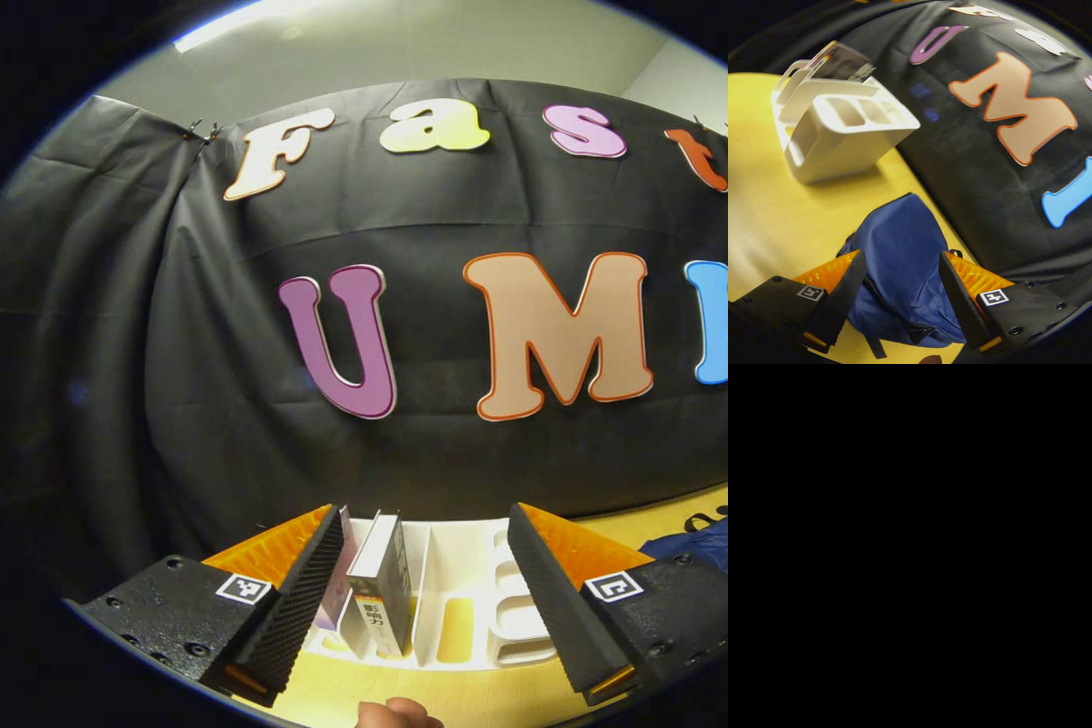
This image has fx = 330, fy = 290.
[request] Between the white bookshelf at [476, 597] and the surface at [436, 511], how far is it? Roughly is fine. Reply in plain English.
[reply] About 27 centimetres, straight-line.
[request] What is the depth value of the white bookshelf at [476, 597]? Roughly is fine. Reply in plain English.
[reply] It's about 37 centimetres away.
[request] How much distance lies between the surface at [239, 510] and the surface at [241, 431], point to point? Roughly is fine. Reply in plain English.
[reply] My estimate is 23 centimetres.
[request] camera to the surface at [241, 431] distance pls
Roughly is fine. Reply in plain English.
[reply] Close to 71 centimetres.
[request] Given the surface at [436, 511] and the surface at [600, 294], return the one farther from the camera. Reply in plain English.
[reply] That would be the surface at [436, 511].
[request] Relative to the camera, is the surface at [239, 510] nearer than the surface at [417, 140]? Answer yes or no.
[reply] No.
